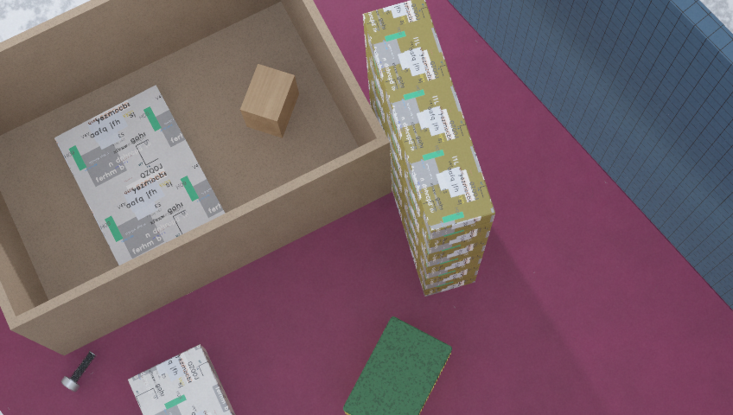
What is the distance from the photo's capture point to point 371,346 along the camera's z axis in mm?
1198

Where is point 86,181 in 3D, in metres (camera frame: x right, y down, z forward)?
(-0.296, -0.027, 1.237)

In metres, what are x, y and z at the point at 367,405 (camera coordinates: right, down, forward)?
(0.001, 0.194, 1.147)

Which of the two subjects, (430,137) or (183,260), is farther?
(183,260)

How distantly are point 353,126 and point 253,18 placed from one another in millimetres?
186

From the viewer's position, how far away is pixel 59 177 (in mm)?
1252

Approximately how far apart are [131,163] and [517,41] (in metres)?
0.472

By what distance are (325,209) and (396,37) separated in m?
0.256

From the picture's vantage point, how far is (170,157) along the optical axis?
4.071 feet

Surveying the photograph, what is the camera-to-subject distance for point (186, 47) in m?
1.286

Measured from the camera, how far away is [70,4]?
7.114ft

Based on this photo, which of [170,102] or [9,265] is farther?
[170,102]

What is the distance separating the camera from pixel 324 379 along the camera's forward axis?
119.1 cm

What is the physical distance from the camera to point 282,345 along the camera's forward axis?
120.1cm

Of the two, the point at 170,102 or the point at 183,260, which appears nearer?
the point at 183,260

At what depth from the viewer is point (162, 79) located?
1278 millimetres

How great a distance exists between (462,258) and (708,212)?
12.73 inches
